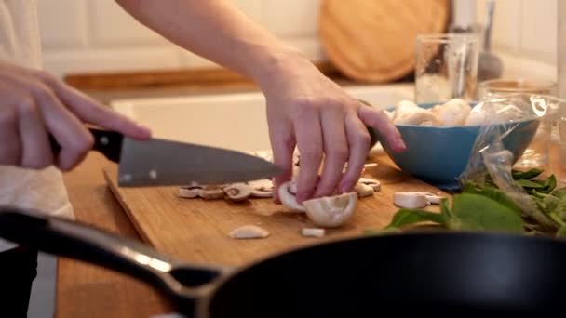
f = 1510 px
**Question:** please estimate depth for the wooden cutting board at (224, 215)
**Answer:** Its depth is about 158.8 centimetres.

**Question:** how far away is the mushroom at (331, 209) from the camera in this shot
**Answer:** Around 151.8 centimetres.

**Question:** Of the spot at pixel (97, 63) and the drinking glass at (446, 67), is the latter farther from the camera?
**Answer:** No

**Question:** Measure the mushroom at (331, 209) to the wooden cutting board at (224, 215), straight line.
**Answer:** My estimate is 13.1 centimetres.

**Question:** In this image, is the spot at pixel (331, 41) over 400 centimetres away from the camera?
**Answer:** No

